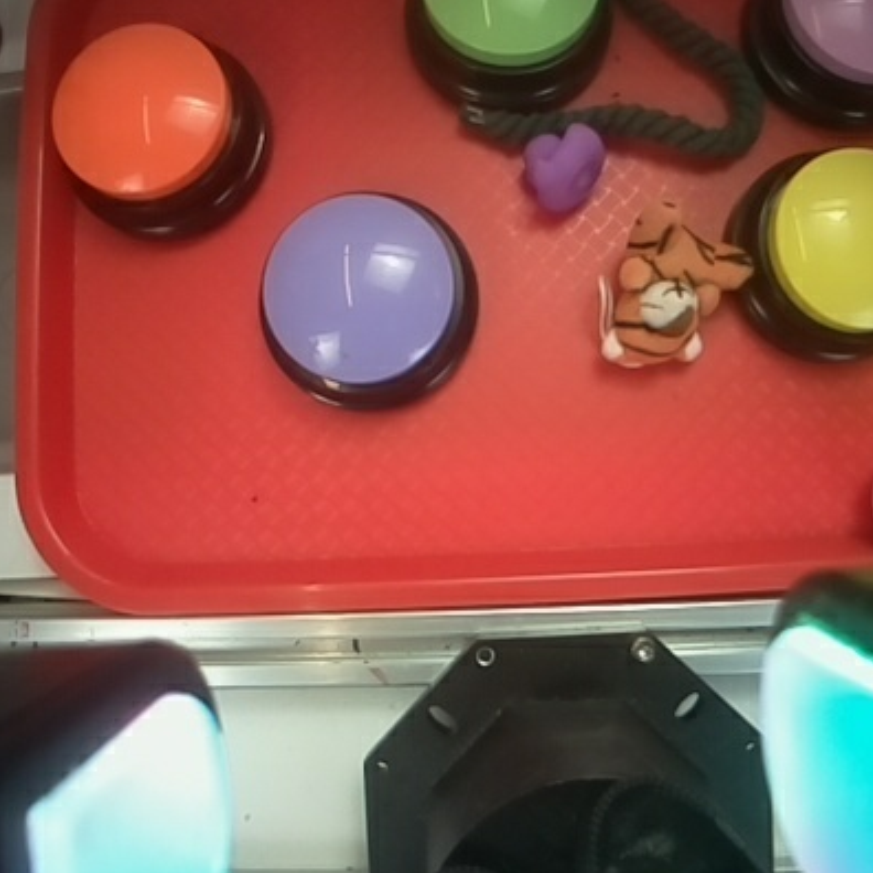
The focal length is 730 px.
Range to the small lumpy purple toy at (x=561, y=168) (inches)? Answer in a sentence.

The estimated depth of the small lumpy purple toy at (x=561, y=168) from the camera is 10.9 in.

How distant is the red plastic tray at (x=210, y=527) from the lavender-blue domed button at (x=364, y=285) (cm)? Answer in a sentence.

The distance of the lavender-blue domed button at (x=364, y=285) from the red plastic tray at (x=210, y=527) is about 11.8 cm.

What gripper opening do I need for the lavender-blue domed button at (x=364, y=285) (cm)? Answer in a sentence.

The physical width of the lavender-blue domed button at (x=364, y=285) comes out to 8.1 cm.

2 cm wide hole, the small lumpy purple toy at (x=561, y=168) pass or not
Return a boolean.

False

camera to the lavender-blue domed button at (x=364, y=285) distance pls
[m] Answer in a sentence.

Relative to the camera, the lavender-blue domed button at (x=364, y=285) sits at a depth of 0.269 m.

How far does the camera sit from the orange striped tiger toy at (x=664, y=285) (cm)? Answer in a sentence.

Measured from the camera, the orange striped tiger toy at (x=664, y=285) is 27.1 cm away.

